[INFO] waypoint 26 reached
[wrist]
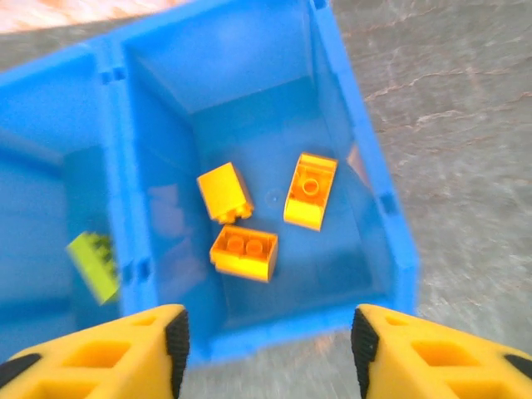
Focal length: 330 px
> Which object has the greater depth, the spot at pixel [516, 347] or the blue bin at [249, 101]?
blue bin at [249, 101]
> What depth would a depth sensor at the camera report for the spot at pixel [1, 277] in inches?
9.9
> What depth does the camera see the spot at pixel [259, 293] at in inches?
11.0
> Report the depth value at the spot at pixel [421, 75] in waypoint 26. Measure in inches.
11.6
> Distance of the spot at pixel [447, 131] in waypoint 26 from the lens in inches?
11.0
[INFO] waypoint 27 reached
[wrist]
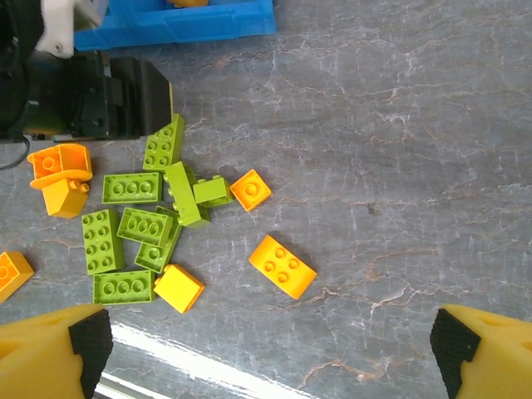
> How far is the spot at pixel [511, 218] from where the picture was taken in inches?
12.0
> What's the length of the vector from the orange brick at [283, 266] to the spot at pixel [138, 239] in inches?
6.0
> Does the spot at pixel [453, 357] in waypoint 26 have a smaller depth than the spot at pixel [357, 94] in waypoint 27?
Yes.
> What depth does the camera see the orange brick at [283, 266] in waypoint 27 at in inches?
12.1
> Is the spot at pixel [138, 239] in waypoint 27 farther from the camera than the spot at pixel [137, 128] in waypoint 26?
Yes.
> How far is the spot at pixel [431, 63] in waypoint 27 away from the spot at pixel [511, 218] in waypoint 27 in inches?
7.0
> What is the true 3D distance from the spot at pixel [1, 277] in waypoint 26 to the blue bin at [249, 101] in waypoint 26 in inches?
10.1
